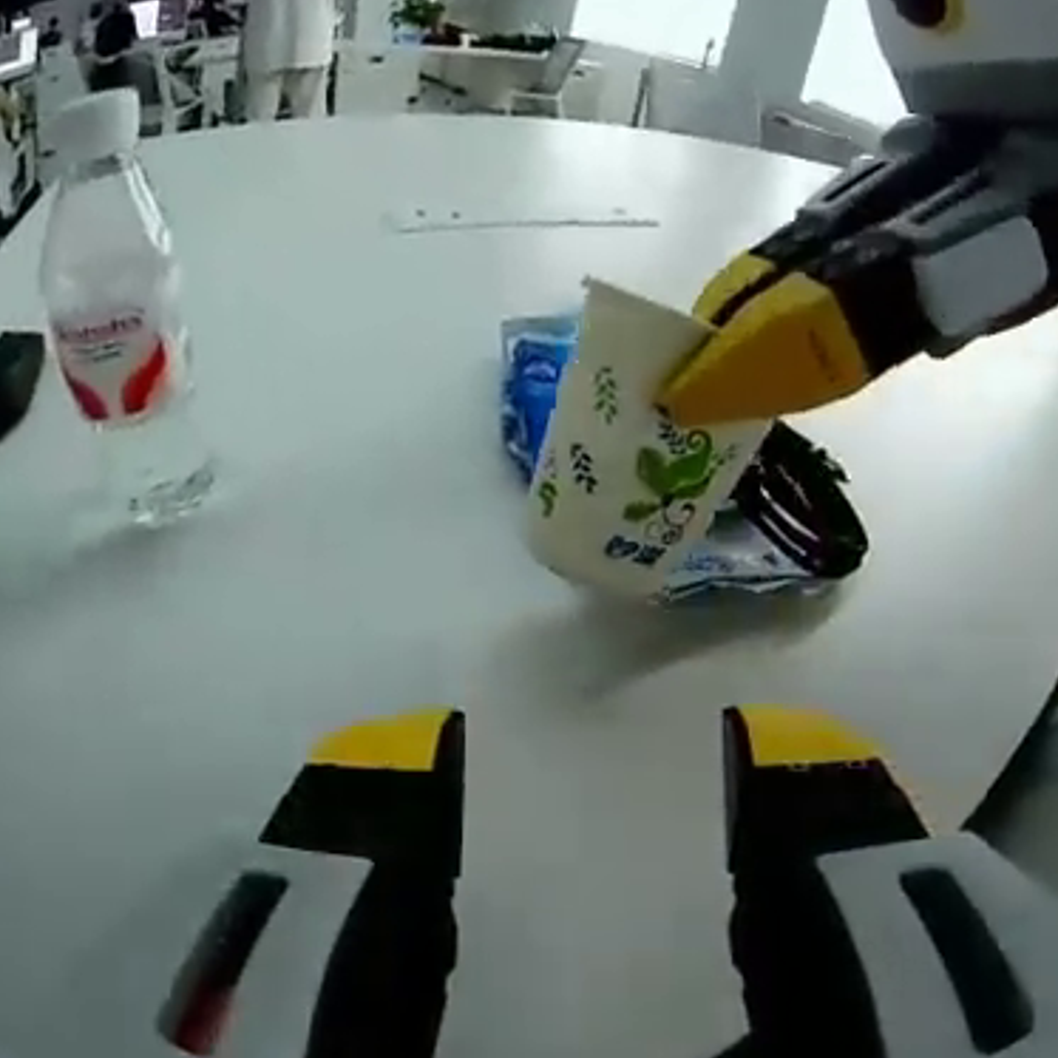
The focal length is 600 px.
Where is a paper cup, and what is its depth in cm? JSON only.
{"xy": [622, 483], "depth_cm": 15.7}
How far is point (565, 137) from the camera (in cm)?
95.4
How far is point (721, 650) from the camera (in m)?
0.230
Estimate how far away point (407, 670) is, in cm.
19.6
